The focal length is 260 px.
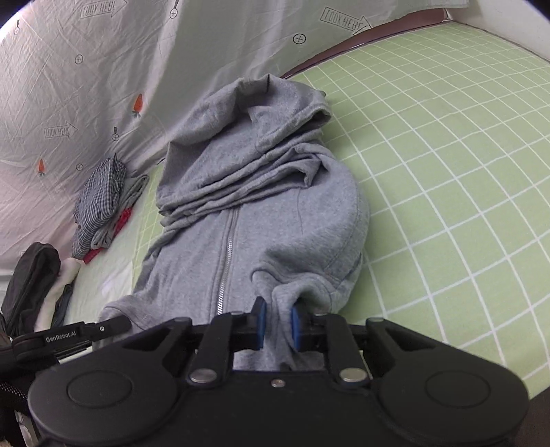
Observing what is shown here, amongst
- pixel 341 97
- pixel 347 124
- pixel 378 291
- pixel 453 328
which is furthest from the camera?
pixel 341 97

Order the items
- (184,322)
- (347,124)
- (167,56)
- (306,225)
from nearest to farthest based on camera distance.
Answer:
(184,322)
(306,225)
(347,124)
(167,56)

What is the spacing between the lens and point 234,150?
1.140ft

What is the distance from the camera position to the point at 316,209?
0.241m

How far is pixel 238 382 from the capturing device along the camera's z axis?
0.055m

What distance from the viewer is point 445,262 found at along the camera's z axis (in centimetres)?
17.2

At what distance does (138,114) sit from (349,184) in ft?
2.134

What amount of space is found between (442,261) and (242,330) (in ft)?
0.547

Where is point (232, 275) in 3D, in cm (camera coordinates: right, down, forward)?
(-5.1, 3.9, 27.1)

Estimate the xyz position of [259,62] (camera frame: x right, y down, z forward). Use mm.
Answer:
(-51, -419, 506)

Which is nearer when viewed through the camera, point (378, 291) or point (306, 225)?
point (378, 291)

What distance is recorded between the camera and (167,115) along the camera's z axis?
1.944 feet

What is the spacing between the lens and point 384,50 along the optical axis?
0.407 m

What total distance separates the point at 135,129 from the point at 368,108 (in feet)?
2.046

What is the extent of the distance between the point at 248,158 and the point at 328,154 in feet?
0.350

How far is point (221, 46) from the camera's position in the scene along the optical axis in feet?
1.535

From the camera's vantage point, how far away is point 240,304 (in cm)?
24.3

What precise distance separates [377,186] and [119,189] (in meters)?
0.642

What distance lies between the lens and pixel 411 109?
0.906 ft

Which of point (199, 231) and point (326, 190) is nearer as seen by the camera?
point (326, 190)

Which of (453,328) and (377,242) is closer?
(453,328)

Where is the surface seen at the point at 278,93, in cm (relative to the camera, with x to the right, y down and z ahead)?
(-0.4, -20.8, 32.4)

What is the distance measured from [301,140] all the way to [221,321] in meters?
0.254
